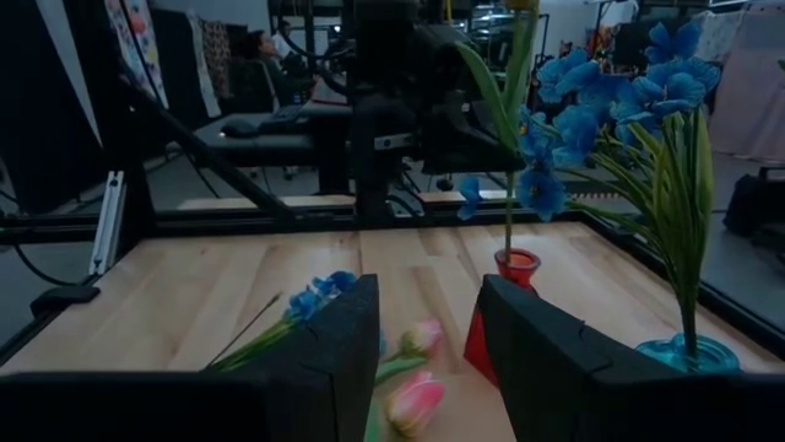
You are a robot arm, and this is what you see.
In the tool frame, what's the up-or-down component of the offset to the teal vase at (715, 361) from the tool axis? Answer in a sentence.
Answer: Move 4.1 inches down.
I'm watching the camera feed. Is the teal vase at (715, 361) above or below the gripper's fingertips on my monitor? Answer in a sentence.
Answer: In the image, the teal vase at (715, 361) is below the gripper's fingertips.
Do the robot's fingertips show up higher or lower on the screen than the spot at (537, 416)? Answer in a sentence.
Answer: The robot's fingertips are higher in the image.
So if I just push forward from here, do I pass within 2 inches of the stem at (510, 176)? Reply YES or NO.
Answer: NO
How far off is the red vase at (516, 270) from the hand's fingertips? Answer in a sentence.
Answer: The fingertips are 9.0 inches from the red vase at (516, 270).
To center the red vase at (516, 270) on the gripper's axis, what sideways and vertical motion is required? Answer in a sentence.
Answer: The sideways and vertical offset from the gripper's axis to the red vase at (516, 270) is 3.4 inches to the right and 3.7 inches down.
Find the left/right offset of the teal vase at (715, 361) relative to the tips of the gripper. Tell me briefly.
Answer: Probably 7.1 inches to the right.
